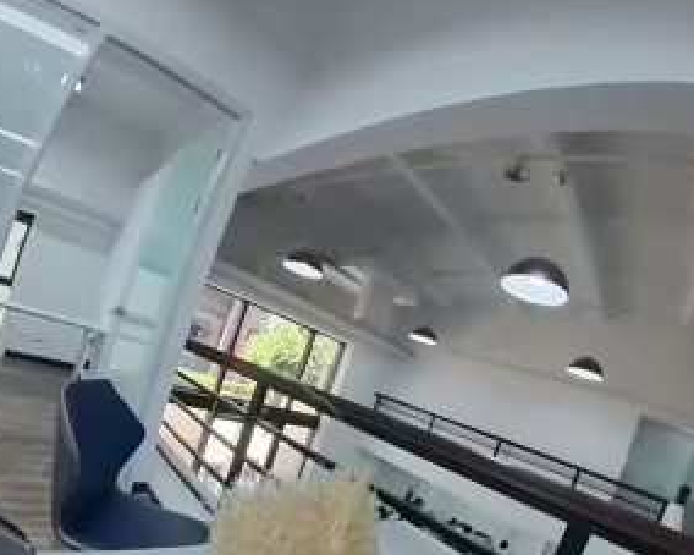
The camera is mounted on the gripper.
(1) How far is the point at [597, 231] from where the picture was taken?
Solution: Depth: 4159 millimeters.
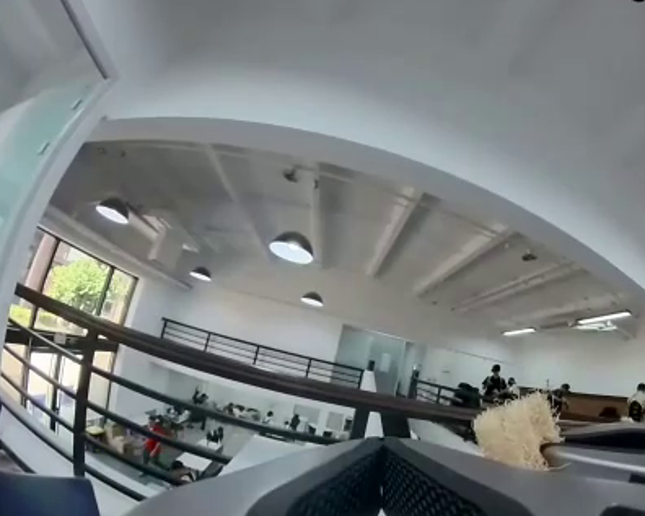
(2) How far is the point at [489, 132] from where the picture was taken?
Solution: Depth: 1452 millimeters.
